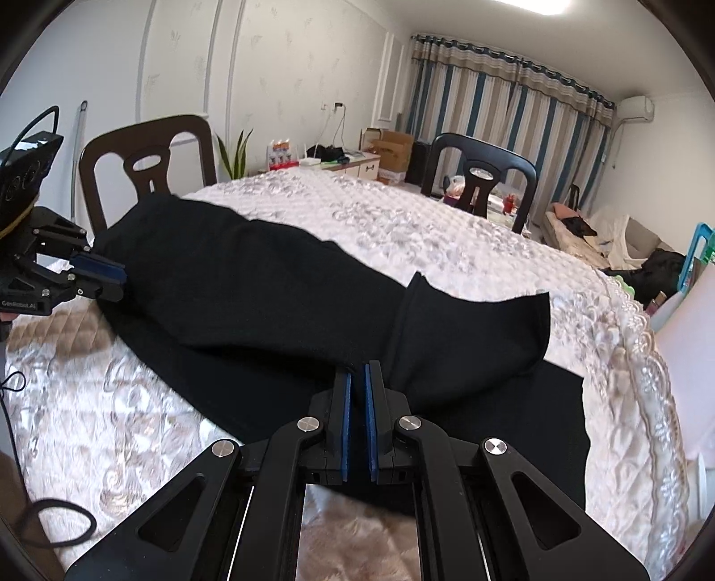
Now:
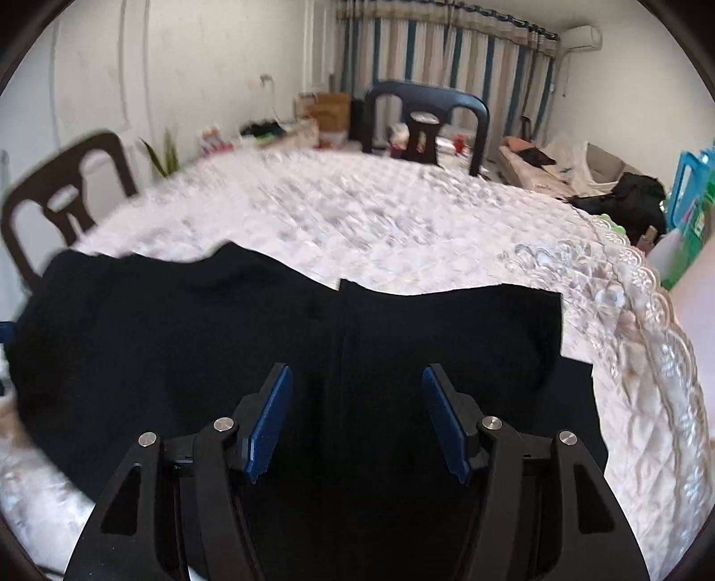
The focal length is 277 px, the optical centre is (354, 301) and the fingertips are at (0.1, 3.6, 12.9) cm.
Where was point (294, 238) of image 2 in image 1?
[368, 248]
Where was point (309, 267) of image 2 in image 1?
[381, 270]
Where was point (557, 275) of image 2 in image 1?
[567, 316]
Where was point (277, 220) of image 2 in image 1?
[354, 231]
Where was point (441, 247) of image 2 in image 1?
[479, 278]
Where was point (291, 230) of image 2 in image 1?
[365, 241]
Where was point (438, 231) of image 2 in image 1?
[478, 267]
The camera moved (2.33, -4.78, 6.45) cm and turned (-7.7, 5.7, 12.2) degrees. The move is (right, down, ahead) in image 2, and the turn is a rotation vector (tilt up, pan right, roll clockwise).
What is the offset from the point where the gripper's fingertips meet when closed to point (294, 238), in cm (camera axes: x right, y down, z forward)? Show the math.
Same point in image 1: (368, 248)
Lens distortion: small
Without the rotation = (368, 248) rotated by (7.7, -5.7, -12.2) degrees = (325, 209)
Parallax in x = 325 - 294 = 31 px
Pixels from centre = 325 - 354 = -29 px
Depth = (focal length · move right - pixels from centre · move ahead) / parallax = (277 · 2.33 - (-29) · 6.45) / 31 = (645.41 - (-187.05)) / 31 = 832.46 / 31 = 26.9 cm
Right of the camera ≈ -6.1 cm
Down from the camera ≈ -6.3 cm
From the fingertips = (right, down, depth) - fingertips = (-6.1, -6.3, 26.9) - (0.1, 3.6, 12.9) = (-6.2, -9.9, 14.0) cm
Between the fingers? no
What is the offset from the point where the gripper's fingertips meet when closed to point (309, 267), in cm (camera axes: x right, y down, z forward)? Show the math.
Same point in image 1: (381, 270)
Lens distortion: small
Without the rotation = (381, 270) rotated by (7.7, -5.7, -12.2) degrees = (343, 230)
Parallax in y = 230 - 267 = -37 px
Pixels from centre = 230 - 301 = -71 px
Depth = (focal length · move down - pixels from centre · move ahead) / parallax = (277 · (-4.78) - (-71) · 6.45) / (-37) = (-1324.06 - (-457.95)) / (-37) = -866.11 / (-37) = 23.4 cm
Right of the camera = (x - centre x) · depth / focal length = (309 - 354) · 23.4 / 277 = -3.8 cm
Down from the camera = (y - centre y) · depth / focal length = (267 - 301) · 23.4 / 277 = -2.9 cm
From the fingertips = (right, down, depth) - fingertips = (-3.8, -2.9, 23.4) - (0.1, 3.6, 12.9) = (-3.9, -6.5, 10.5) cm
Between the fingers? no
